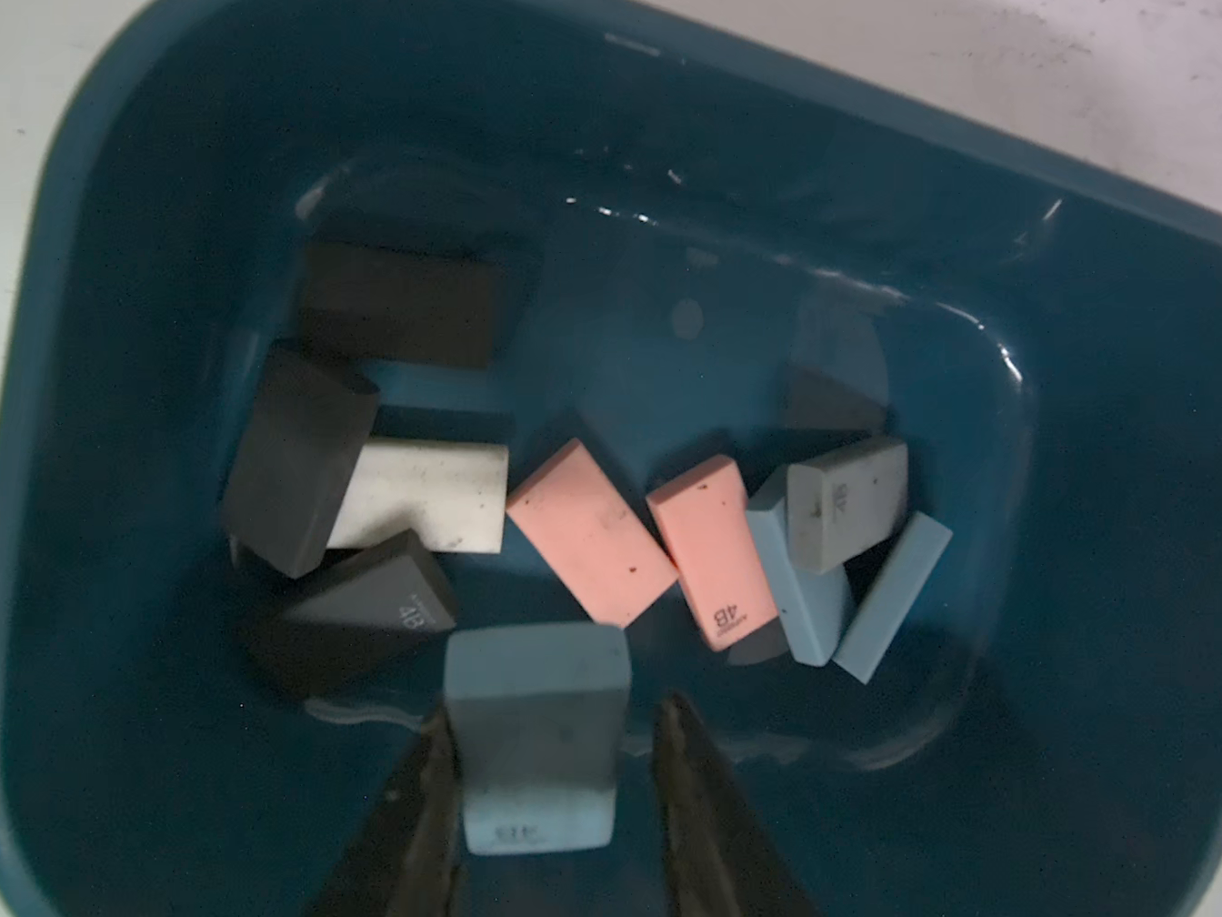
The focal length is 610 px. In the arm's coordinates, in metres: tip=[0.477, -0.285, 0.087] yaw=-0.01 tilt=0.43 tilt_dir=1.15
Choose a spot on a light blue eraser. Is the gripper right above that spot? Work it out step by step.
Light blue eraser: pixel (536, 738)
Going straight down, the gripper lands at: (565, 726)
Gap right in the image: about -0.005 m
Gap up in the image: about 0.005 m
Image right, in the arm's axes = (cos(yaw), sin(yaw)) = (cos(-0.01), sin(-0.01)) = (1.000, -0.010)
Image up, in the arm's axes = (-sin(yaw), cos(yaw)) = (0.010, 1.000)
Move = gap right * image right + gap up * image up = -0.005 * (1.000, -0.010) + 0.005 * (0.010, 1.000) = (-0.005, 0.005) m
New position = tip + move = (0.477, -0.285) + (-0.005, 0.005) = (0.472, -0.280) m
Length of the move = sqrt((-0.005)^2 + 0.005^2) = 0.007 m
Lined up (within 0.02 m)? 0.007 < 0.02, so yes
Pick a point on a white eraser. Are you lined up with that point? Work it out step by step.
White eraser: pixel (427, 508)
Going straight down, the gripper lands at: (565, 726)
Gap right in the image: about -0.022 m
Gap up in the image: about 0.017 m
Image right, in the arm's axes = (cos(yaw), sin(yaw)) = (cos(-0.01), sin(-0.01)) = (1.000, -0.010)
Image up, in the arm's axes = (-sin(yaw), cos(yaw)) = (0.010, 1.000)
Move = gap right * image right + gap up * image up = -0.022 * (1.000, -0.010) + 0.017 * (0.010, 1.000) = (-0.022, 0.017) m
New position = tip + move = (0.477, -0.285) + (-0.022, 0.017) = (0.455, -0.268) m
Length of the move = sqrt((-0.022)^2 + 0.017^2) = 0.028 m
Lined up (within 0.02 m)? 0.028 >= 0.02, so no
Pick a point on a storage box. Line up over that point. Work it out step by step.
Storage box: pixel (1118, 502)
Going straight down, the gripper lands at: (565, 726)
Gap right in the image: about 0.156 m
Gap up in the image: about 0.014 m
Image right, in the arm's axes = (cos(yaw), sin(yaw)) = (cos(-0.01), sin(-0.01)) = (1.000, -0.010)
Image up, in the arm's axes = (-sin(yaw), cos(yaw)) = (0.010, 1.000)
Move = gap right * image right + gap up * image up = 0.156 * (1.000, -0.010) + 0.014 * (0.010, 1.000) = (0.156, 0.012) m
New position = tip + move = (0.477, -0.285) + (0.156, 0.012) = (0.633, -0.273) m
Length of the move = sqrt(0.156^2 + 0.012^2) = 0.156 m
Lined up already (within 0.02 m)? 0.156 >= 0.02, so no
